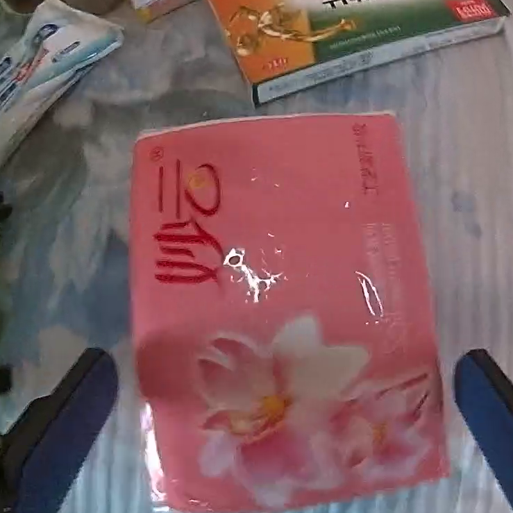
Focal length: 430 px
The picture puts the pink tissue pack at pixel (x=285, y=346) at a depth of 0.111 metres.
For the pink tissue pack at pixel (x=285, y=346), the width is 0.084 metres.
